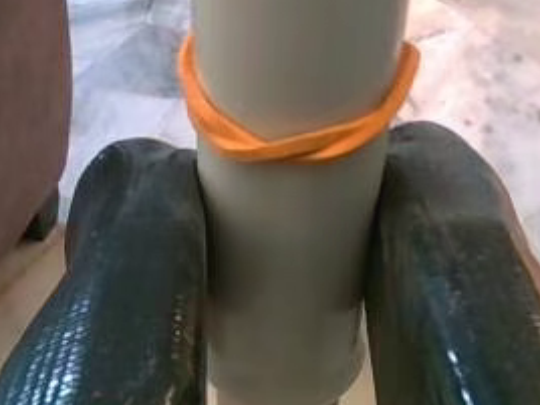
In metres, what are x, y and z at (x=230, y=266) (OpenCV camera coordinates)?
(-0.004, 0.007, 0.090)

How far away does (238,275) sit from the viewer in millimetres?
90

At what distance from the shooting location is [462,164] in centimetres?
9.2

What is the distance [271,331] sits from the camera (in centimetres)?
9.6

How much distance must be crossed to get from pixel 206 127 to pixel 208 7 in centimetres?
1.3

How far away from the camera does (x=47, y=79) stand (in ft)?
3.188

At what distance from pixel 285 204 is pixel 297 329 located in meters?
0.021

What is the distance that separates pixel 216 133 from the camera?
3.06 inches

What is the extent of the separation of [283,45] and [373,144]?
1.6 centimetres

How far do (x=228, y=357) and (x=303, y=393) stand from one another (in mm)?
11

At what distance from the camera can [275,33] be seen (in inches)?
2.67

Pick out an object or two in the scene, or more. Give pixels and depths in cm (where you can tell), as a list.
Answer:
- orange rubber band [287, 144]
- broom [291, 11]: 6.6 cm

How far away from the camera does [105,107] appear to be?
4.724 ft

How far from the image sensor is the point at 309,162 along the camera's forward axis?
0.076 meters

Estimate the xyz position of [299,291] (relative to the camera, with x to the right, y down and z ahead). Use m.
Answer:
(0.003, 0.009, 0.090)
